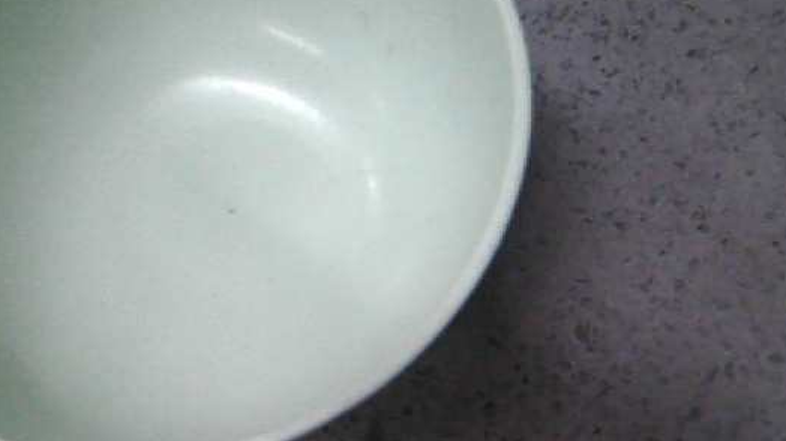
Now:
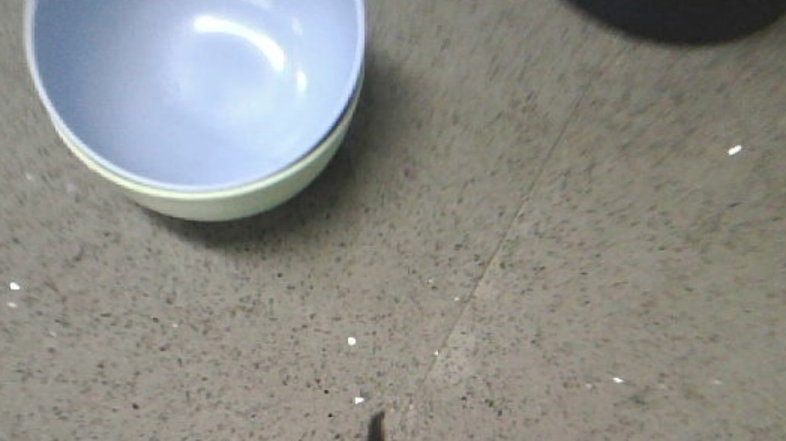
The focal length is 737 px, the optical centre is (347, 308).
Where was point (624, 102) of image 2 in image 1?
out of view
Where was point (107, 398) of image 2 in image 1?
out of view
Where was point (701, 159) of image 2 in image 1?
out of view
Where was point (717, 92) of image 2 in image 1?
out of view
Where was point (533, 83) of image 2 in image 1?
out of view
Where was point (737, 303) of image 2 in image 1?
out of view
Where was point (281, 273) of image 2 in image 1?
out of view
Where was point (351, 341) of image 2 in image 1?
out of view
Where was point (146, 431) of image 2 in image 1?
out of view
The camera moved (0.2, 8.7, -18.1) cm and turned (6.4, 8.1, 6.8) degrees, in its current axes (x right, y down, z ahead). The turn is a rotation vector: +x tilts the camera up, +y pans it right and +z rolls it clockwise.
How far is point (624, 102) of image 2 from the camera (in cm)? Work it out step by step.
In image 1: out of view, so can't triangulate
Estimated depth ~ 37.4 cm
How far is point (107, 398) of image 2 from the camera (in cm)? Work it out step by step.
In image 1: out of view, so can't triangulate
Estimated depth ~ 31.3 cm
